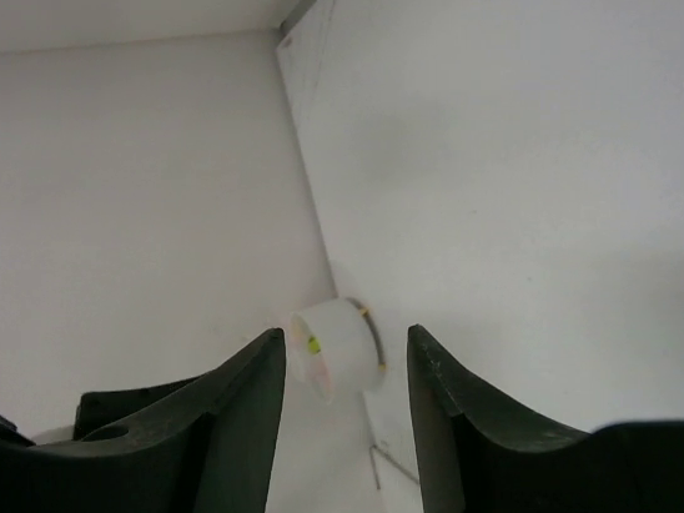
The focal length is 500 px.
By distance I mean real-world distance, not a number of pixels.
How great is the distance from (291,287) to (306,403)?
0.656 ft

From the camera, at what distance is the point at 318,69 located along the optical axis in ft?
2.140

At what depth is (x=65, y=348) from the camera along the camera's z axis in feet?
2.244

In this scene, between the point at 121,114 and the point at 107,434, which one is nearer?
the point at 107,434

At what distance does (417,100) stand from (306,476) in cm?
65.5

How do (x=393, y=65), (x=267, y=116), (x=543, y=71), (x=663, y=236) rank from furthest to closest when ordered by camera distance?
(x=267, y=116) > (x=393, y=65) > (x=543, y=71) > (x=663, y=236)

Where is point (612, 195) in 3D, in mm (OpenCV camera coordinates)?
(177, -40, 315)

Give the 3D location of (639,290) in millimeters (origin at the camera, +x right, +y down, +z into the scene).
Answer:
(196, 22, 314)

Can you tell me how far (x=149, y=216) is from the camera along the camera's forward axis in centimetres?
72.0

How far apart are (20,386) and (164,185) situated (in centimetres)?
33.1

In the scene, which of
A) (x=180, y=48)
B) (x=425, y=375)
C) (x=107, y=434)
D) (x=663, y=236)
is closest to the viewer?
(x=107, y=434)

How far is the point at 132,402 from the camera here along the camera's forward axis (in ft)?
1.080

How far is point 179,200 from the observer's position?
736 mm

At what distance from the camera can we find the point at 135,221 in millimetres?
713

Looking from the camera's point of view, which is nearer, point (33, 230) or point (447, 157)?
point (447, 157)

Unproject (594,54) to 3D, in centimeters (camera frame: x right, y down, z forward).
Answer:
(15.6, -12.5, 30.0)

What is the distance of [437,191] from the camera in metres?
0.490

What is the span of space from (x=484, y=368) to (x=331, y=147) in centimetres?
36.0

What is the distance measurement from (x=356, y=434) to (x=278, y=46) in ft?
2.159

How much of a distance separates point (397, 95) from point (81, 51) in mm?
448

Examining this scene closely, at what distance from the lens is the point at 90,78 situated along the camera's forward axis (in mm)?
679

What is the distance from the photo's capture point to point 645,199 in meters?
0.294

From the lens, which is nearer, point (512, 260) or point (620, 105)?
point (620, 105)
